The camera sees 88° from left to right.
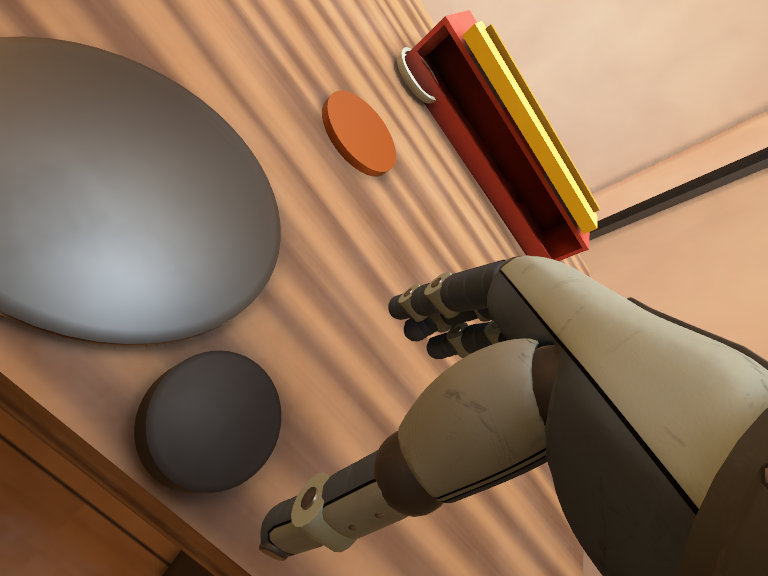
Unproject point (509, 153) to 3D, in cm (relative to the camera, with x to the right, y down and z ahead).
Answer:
(20.4, -21.9, 64.3)

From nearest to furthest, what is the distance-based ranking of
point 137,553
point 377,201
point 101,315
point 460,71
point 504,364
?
point 504,364 < point 101,315 < point 377,201 < point 460,71 < point 137,553

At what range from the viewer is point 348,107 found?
0.39m

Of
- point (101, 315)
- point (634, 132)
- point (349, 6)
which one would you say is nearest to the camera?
point (101, 315)

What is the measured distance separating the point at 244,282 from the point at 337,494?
0.17 meters

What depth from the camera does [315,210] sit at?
31.9 centimetres

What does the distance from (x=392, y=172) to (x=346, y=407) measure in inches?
10.06

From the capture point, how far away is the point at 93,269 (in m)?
0.19

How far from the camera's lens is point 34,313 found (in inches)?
6.54

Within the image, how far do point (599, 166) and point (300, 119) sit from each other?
175.0 cm

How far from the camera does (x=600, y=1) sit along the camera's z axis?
142.0 cm

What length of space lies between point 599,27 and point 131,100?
177.0 cm

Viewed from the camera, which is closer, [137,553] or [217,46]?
[217,46]

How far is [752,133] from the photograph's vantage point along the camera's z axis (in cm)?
135.0

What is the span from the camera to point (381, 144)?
408mm

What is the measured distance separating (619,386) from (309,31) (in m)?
0.45

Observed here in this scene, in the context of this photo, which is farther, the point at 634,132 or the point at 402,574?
the point at 634,132

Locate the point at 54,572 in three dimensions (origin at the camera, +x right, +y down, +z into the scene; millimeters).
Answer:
(-571, 493, 686)

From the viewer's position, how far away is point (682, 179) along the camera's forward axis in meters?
1.41

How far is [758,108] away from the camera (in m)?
1.42

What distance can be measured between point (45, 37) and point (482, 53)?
0.42 metres

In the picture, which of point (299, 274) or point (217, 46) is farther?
point (217, 46)

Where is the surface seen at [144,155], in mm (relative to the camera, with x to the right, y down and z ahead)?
(-135, -75, 223)
